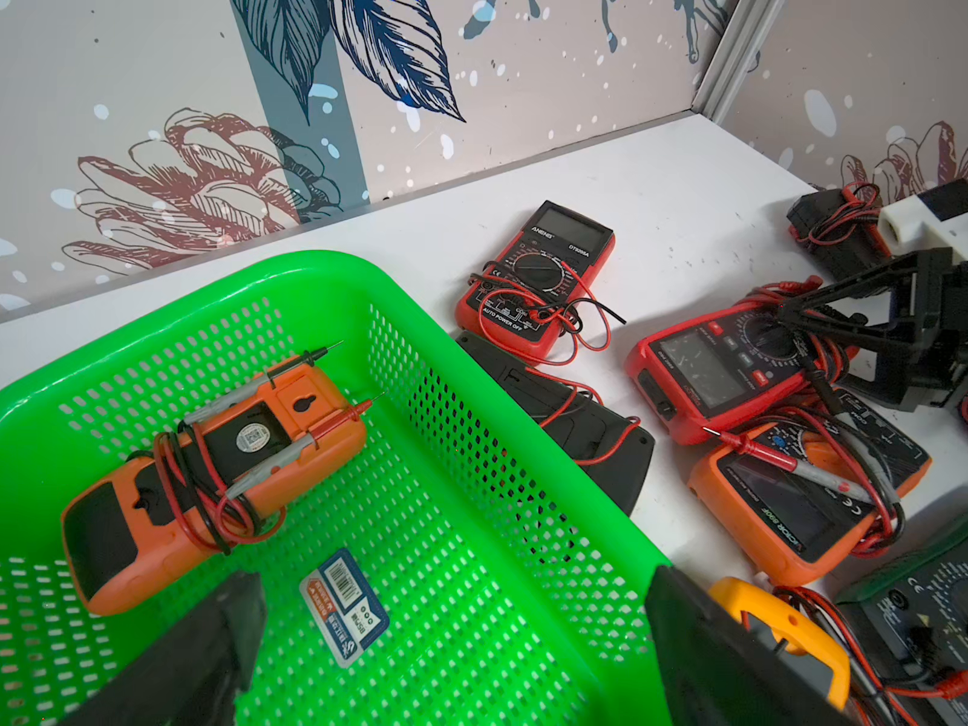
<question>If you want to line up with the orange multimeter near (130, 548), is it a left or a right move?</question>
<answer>Left.</answer>
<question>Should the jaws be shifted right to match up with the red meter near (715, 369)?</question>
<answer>Yes.</answer>
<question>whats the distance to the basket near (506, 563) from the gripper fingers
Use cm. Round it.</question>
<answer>19 cm.</answer>
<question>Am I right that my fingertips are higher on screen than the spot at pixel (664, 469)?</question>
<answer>No.</answer>
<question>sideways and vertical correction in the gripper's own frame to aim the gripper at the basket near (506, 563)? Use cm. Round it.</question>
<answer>3 cm right, 15 cm down.</answer>
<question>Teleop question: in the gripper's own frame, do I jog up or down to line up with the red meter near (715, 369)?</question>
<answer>Down.</answer>
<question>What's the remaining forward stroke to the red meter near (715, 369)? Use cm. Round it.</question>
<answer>21 cm.</answer>
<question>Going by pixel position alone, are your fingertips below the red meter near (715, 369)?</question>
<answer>Yes.</answer>
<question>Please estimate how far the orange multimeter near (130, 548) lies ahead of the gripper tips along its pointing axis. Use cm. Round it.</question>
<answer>9 cm.</answer>
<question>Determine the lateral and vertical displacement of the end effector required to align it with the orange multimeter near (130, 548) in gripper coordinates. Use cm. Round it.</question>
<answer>18 cm left, 10 cm down.</answer>
